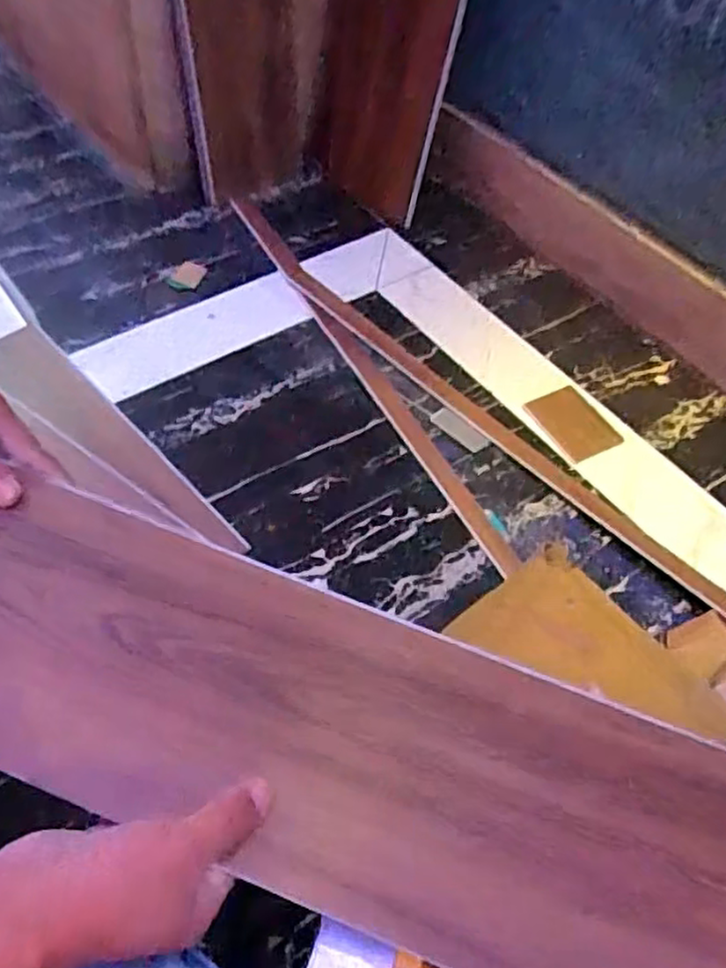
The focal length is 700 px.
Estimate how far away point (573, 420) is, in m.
0.965
